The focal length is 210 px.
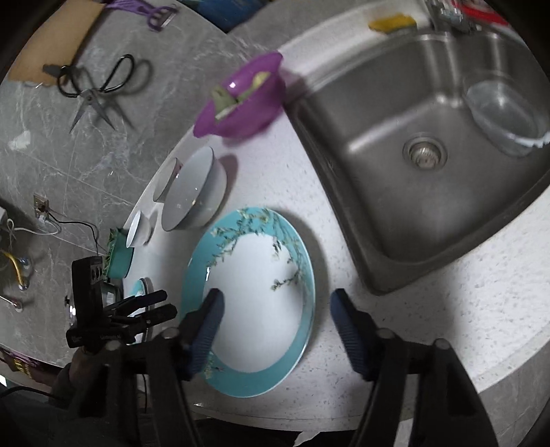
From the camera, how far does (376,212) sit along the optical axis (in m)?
0.397

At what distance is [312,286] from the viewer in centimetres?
15.0

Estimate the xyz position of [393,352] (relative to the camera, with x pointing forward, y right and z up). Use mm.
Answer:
(61, 44, -43)

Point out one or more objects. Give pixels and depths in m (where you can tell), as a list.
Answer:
- teal-rimmed plate (254,302): 0.215 m
- purple bowl (240,99)
- sink (429,144): 0.344 m
- small bowl (137,228): 0.485 m
- clear bowl (505,117)

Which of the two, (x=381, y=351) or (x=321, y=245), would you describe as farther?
(x=321, y=245)

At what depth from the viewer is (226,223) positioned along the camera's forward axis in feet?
0.844

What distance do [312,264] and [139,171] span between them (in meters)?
0.585

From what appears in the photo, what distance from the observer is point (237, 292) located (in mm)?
236

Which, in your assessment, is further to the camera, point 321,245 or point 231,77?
point 231,77

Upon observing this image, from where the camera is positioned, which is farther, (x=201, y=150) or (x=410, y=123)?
(x=410, y=123)

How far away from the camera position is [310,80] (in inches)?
13.53

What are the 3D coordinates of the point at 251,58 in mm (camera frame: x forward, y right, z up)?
(334, -54, 391)

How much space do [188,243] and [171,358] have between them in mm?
316

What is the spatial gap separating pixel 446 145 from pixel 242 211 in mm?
449

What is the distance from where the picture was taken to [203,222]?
0.319 metres

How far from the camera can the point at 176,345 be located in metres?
0.070

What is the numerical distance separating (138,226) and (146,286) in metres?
0.169

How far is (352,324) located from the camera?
8.3cm
